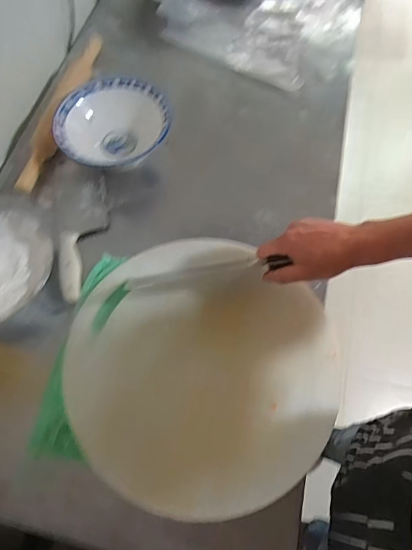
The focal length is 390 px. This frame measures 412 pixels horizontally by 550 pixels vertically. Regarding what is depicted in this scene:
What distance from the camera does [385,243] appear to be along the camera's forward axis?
0.444 m

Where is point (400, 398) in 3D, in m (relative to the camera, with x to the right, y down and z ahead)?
(0.317, 0.202, 0.633)

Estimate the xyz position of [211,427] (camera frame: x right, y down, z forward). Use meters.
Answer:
(0.007, 0.202, 0.511)

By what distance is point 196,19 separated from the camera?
2.858 feet

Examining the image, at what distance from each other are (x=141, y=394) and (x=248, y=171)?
16.81 inches

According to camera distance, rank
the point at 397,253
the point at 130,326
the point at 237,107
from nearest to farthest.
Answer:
the point at 397,253
the point at 130,326
the point at 237,107

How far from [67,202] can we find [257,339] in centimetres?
39.7

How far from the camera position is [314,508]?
1.106 metres

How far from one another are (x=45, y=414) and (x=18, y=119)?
0.684 m

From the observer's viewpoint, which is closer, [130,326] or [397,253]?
[397,253]

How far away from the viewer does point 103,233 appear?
2.086 feet

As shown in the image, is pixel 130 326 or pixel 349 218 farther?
pixel 349 218

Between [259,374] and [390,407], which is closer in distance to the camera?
[259,374]

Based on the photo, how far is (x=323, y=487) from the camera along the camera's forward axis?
1109 millimetres

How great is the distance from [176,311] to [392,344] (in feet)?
1.189

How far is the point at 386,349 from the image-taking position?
0.640 m

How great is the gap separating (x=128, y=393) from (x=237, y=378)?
0.150 meters

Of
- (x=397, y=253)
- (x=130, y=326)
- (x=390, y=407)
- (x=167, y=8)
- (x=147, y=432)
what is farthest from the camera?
(x=167, y=8)

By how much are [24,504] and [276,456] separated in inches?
12.43

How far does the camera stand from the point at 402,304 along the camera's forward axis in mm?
622

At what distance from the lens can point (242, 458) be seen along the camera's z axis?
49.1 cm

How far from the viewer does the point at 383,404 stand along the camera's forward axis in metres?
0.640

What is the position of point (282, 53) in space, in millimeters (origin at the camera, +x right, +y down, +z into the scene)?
(159, -460, 811)
